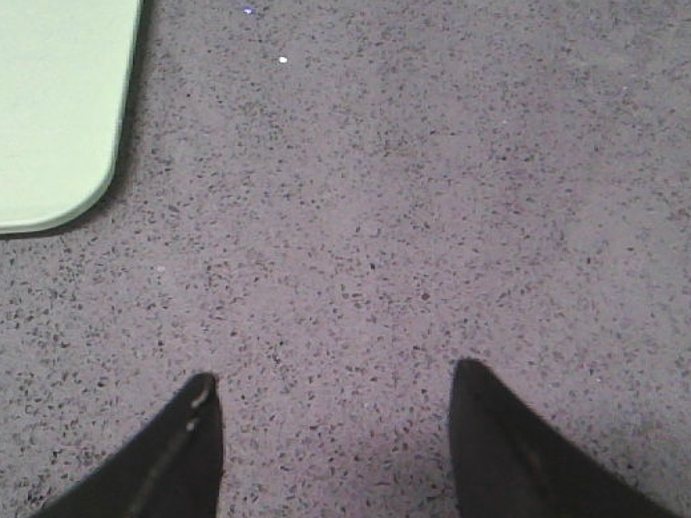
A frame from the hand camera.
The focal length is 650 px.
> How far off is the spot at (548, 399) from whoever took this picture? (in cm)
25.7 centimetres
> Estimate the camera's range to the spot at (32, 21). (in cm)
38.1 centimetres
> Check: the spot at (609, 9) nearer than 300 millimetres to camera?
no
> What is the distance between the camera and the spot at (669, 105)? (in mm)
337 millimetres
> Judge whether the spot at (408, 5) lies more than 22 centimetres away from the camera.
yes
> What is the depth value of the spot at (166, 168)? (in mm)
323 millimetres
